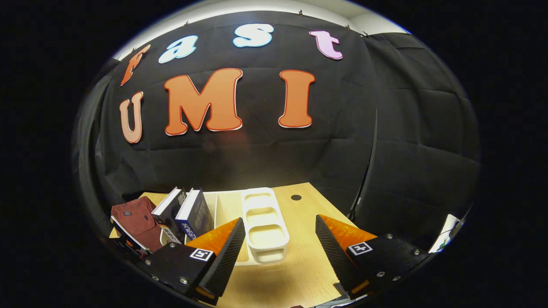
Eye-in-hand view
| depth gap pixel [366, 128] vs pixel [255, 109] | 15.2 centimeters |
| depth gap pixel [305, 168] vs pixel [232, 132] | 19.8 centimeters |
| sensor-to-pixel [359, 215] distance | 82.0 centimeters |
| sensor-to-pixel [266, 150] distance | 65.1 centimeters |
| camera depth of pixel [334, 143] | 72.5 centimeters |
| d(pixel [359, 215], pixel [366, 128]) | 71.5 centimeters |
